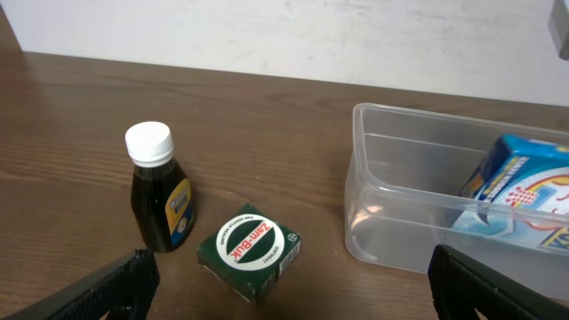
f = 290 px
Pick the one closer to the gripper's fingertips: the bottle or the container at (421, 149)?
the bottle
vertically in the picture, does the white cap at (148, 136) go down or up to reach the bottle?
down
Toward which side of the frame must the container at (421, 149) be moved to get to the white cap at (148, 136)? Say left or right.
left
